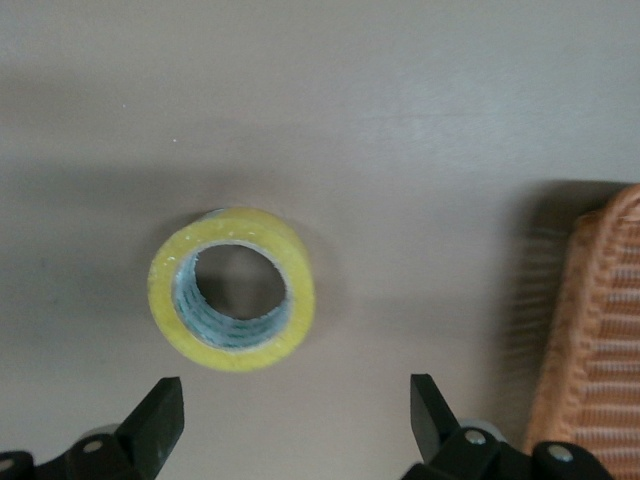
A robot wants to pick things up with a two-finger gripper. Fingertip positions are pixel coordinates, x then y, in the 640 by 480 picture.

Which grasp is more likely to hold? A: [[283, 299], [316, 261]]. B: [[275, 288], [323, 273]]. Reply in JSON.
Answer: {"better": "B", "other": "finger_hits_object"}

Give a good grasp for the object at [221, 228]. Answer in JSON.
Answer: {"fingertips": [[152, 244], [208, 270]]}

